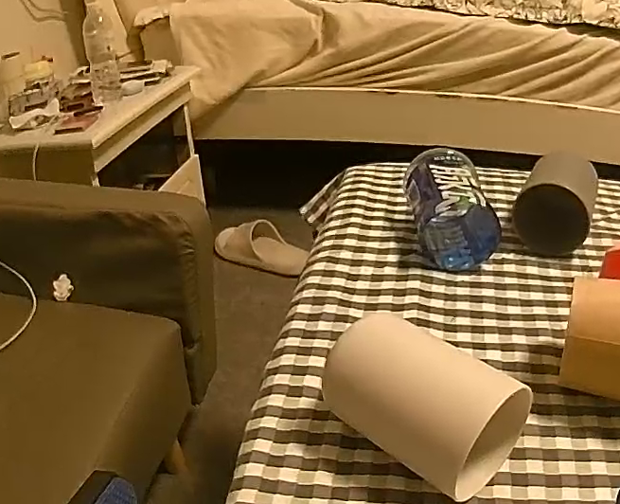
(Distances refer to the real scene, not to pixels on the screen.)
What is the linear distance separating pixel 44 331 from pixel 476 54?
3.563 feet

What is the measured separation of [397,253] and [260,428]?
0.707ft

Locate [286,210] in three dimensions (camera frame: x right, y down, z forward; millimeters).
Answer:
(-67, -116, 1639)

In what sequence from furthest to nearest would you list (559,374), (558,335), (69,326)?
(69,326)
(558,335)
(559,374)

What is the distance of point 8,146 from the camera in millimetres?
1003

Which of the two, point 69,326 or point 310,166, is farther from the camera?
point 310,166

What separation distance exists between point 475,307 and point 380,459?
16.6 cm

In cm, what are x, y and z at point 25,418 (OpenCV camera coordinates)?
(-35.6, 19.3, 63.7)

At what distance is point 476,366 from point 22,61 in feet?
3.765

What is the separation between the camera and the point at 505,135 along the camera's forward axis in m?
1.334

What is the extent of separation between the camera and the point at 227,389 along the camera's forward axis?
1086 mm

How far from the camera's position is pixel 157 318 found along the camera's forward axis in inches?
31.25

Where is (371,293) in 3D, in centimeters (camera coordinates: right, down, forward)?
(4.8, 3.2, 45.9)

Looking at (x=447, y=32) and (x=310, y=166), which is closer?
(x=447, y=32)

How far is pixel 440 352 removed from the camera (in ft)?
0.979

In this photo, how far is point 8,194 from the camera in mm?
837

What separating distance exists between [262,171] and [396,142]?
530 mm

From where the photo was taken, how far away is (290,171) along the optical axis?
1794 millimetres

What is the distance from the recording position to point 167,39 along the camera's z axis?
56.48 inches

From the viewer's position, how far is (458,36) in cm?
127.6

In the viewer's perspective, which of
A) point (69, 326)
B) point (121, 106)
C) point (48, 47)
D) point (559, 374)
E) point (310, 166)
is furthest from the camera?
point (310, 166)

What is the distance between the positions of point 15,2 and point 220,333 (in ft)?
3.068
